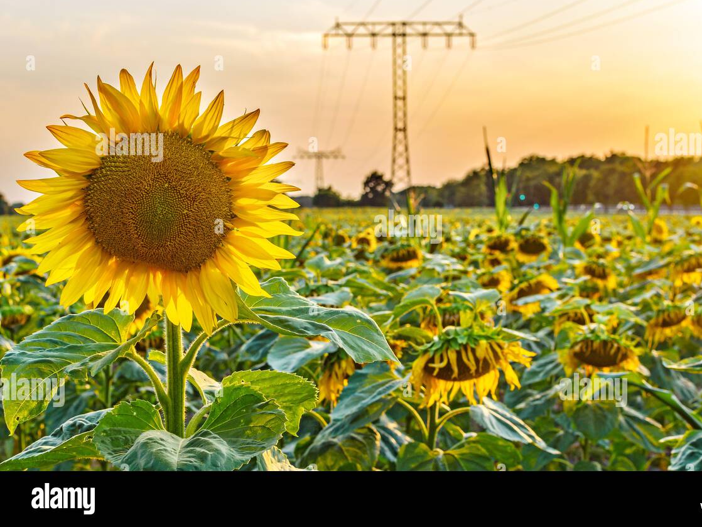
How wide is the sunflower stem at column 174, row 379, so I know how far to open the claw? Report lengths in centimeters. Around 2.1 cm.
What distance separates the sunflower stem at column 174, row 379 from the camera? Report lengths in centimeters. Around 101.5 cm.
